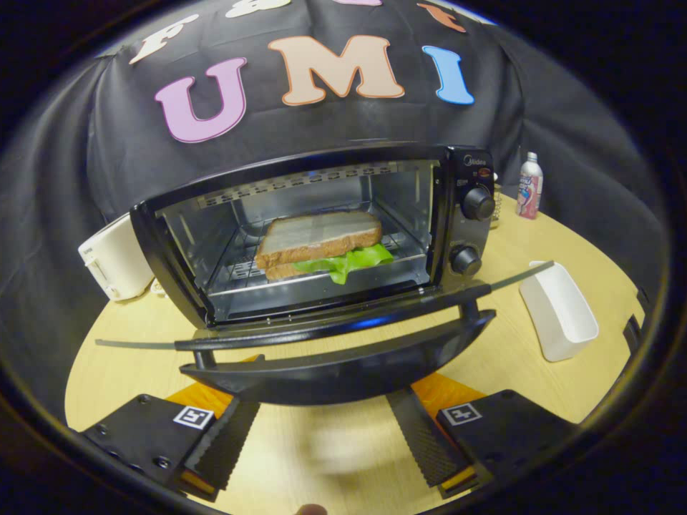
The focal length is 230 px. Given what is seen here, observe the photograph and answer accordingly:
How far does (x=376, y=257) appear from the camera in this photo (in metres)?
0.208

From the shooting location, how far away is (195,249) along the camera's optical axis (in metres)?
0.202

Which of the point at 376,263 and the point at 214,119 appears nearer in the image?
the point at 376,263

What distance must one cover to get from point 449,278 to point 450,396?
184mm

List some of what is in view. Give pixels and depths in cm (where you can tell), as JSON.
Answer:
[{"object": "black toaster oven", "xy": [323, 236], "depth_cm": 21.4}, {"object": "white toaster", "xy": [111, 268]}, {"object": "small bottle", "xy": [529, 186]}, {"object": "table", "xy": [101, 365]}, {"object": "white rectangular container", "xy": [559, 311]}]

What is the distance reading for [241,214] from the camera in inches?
14.39

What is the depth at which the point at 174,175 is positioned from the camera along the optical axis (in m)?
0.521

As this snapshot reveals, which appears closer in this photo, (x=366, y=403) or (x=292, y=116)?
(x=366, y=403)

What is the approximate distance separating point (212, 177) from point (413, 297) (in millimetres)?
230

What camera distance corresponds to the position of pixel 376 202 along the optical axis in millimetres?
375

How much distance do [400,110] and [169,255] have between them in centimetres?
69.8

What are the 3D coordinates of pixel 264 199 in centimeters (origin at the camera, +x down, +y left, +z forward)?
(-11.2, 12.9, 36.1)

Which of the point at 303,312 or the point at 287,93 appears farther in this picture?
the point at 287,93

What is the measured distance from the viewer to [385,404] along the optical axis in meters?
0.163

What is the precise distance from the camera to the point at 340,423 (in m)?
0.150

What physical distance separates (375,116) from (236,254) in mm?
565

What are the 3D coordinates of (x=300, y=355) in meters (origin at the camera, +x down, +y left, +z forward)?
(0.115, 0.043, 0.219)

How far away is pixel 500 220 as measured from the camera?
0.448 meters
